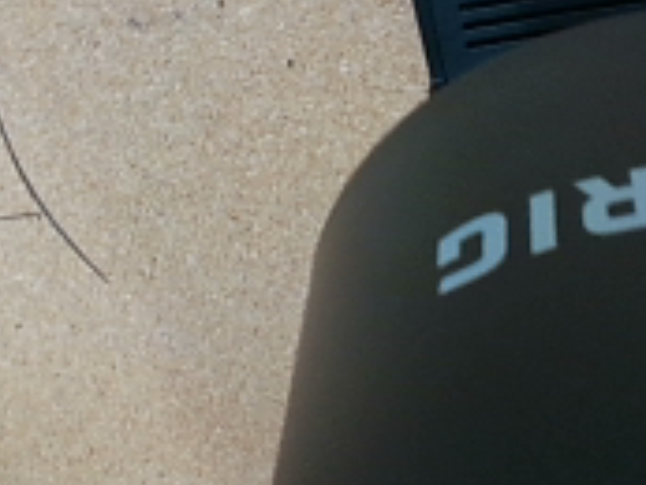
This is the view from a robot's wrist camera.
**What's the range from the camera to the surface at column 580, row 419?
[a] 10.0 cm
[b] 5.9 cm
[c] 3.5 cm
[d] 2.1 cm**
[a]

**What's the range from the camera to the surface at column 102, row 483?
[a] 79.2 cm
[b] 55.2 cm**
[b]

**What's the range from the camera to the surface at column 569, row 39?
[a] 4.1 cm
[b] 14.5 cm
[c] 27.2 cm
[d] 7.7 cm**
[b]

